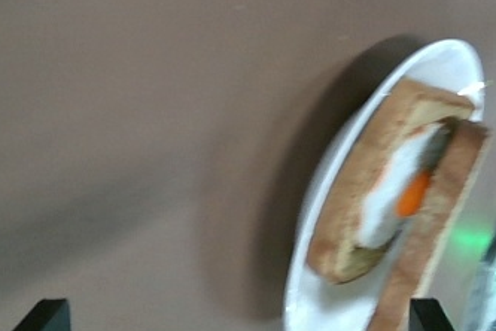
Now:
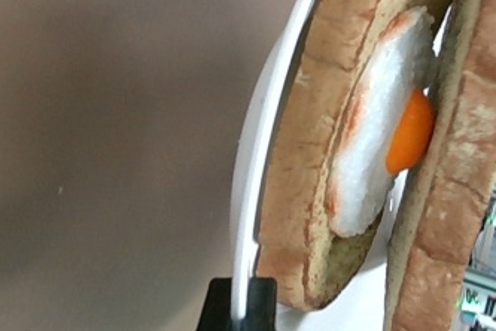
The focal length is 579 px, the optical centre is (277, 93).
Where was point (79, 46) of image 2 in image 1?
out of view
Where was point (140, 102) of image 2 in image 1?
out of view
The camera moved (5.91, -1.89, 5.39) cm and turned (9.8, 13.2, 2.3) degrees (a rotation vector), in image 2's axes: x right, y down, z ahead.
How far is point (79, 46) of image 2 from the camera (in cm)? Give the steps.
Match in image 1: out of view, so can't triangulate
Depth ≈ 24.8 cm
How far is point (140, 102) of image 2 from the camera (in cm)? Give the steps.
Match in image 1: out of view, so can't triangulate
Depth ≈ 29.3 cm
